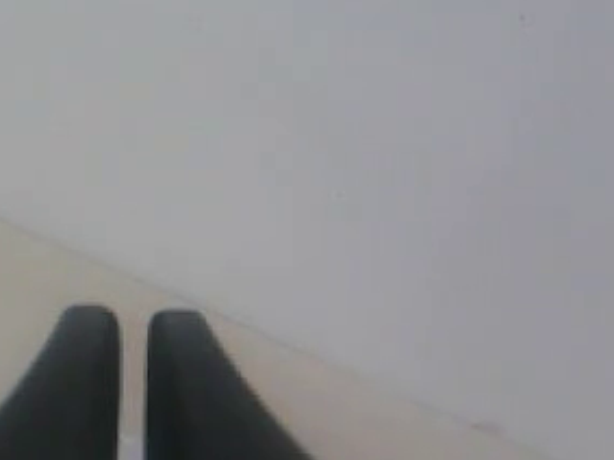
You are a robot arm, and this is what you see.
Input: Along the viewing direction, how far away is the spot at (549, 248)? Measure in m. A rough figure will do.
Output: 0.68 meters
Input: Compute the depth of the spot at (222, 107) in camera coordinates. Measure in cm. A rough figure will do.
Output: 61 centimeters
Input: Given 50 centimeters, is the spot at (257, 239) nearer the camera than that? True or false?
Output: false
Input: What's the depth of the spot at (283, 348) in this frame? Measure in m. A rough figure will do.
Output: 0.70 meters
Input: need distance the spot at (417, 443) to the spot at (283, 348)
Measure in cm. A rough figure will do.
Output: 10 centimeters
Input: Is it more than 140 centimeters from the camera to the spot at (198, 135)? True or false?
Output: false
